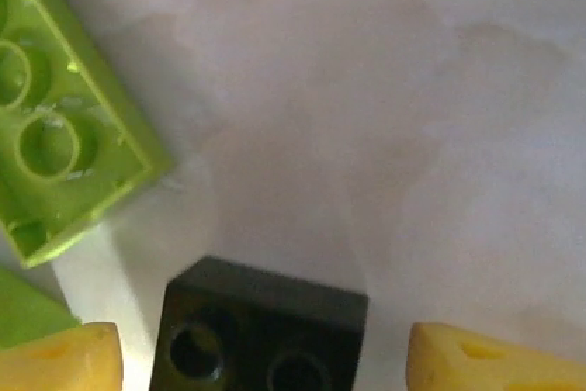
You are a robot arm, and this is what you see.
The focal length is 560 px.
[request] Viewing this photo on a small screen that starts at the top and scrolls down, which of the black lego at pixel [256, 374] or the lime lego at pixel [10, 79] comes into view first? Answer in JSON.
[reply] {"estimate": "the lime lego"}
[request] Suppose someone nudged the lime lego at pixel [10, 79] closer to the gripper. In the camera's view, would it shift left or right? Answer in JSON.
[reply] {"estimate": "right"}
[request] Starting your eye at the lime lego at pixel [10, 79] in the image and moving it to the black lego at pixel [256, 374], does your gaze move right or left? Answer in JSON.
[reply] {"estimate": "right"}
